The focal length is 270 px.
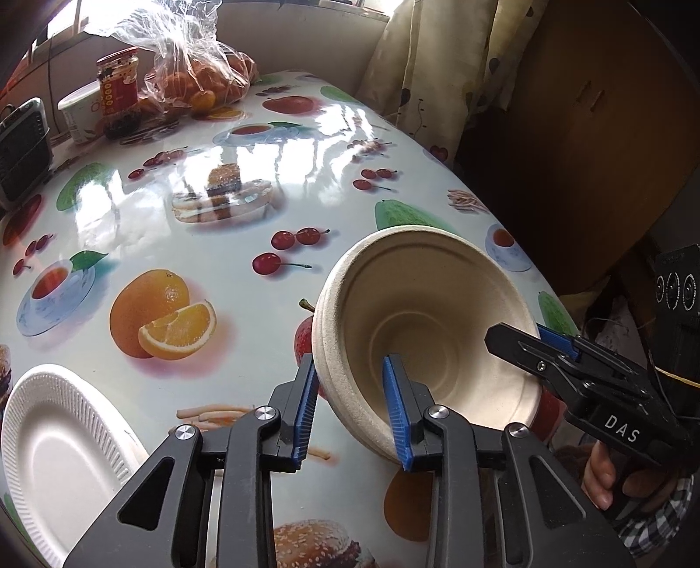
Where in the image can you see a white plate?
[57, 445]

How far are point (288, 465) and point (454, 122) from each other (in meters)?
0.620

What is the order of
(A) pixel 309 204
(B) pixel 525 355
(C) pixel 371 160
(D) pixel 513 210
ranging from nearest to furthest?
1. (B) pixel 525 355
2. (A) pixel 309 204
3. (C) pixel 371 160
4. (D) pixel 513 210

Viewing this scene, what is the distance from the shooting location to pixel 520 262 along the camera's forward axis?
262mm

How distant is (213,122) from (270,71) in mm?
331

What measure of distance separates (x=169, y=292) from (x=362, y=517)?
186 mm

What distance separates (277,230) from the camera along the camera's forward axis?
0.666 feet

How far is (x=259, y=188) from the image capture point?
22.4 centimetres

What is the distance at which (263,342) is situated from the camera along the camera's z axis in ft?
0.510

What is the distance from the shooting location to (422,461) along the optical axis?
0.064m

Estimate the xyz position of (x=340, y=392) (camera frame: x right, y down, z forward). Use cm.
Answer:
(-0.3, 3.6, 9.3)

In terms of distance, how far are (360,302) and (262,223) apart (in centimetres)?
11.3

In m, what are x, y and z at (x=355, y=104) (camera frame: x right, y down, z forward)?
(0.011, -0.322, 0.376)

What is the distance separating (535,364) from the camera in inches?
4.48

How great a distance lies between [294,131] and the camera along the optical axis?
29.8 centimetres

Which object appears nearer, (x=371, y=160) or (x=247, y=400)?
(x=247, y=400)

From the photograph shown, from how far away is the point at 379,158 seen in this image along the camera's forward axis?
0.983ft

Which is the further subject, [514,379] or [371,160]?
[371,160]

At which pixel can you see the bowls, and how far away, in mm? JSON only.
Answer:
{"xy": [419, 306], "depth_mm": 165}
